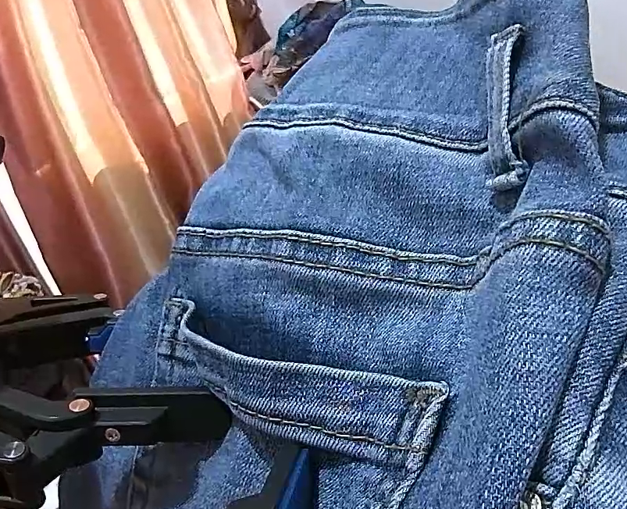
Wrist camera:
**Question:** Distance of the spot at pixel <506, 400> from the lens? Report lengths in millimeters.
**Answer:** 80 mm

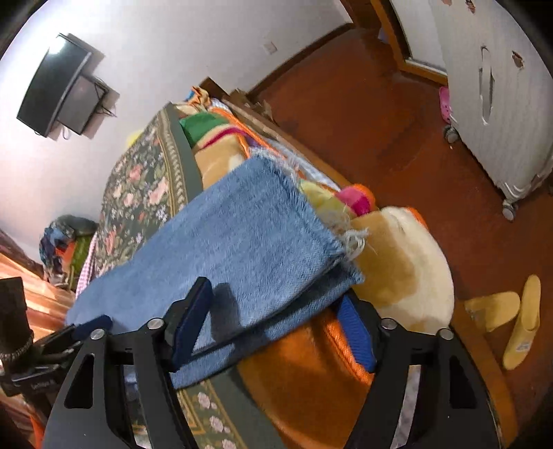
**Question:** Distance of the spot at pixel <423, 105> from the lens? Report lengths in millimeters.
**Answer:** 670 mm

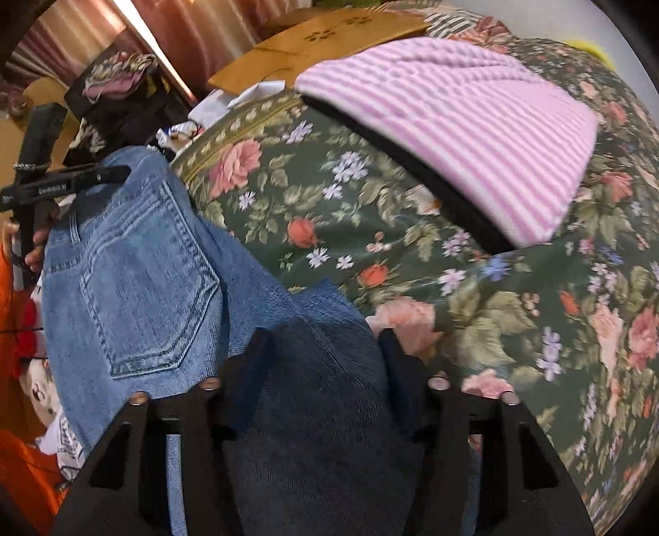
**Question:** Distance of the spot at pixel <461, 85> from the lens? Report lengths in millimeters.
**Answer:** 153 mm

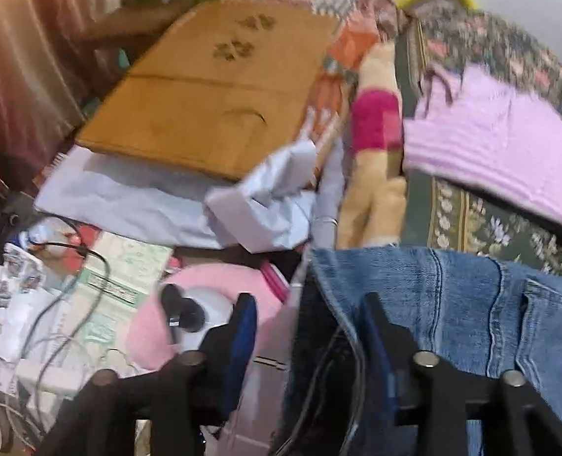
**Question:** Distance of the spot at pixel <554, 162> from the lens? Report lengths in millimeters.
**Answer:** 258 mm

